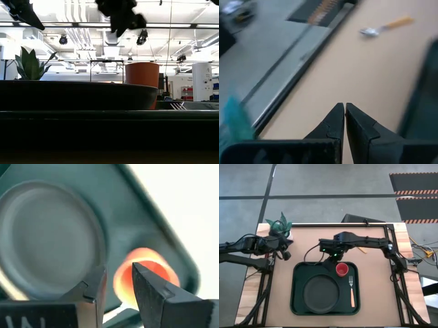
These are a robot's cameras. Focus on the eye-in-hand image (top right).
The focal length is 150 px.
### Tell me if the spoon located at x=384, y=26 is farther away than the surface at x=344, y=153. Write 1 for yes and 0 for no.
1

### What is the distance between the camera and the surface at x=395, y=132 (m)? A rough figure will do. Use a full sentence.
The z-distance from the camera to the surface at x=395, y=132 is 0.31 m.

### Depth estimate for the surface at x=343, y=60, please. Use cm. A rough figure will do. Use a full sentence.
From the viewpoint of this photo, the surface at x=343, y=60 is 46 cm away.

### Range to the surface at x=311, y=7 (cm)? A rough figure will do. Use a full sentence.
The camera sees the surface at x=311, y=7 at a depth of 244 cm.

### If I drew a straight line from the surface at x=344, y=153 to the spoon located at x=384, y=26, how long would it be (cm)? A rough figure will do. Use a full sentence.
The actual distance between the surface at x=344, y=153 and the spoon located at x=384, y=26 is close to 41 cm.

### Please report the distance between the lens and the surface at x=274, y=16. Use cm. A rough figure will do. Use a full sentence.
The estimated depth of the surface at x=274, y=16 from the camera is 267 cm.

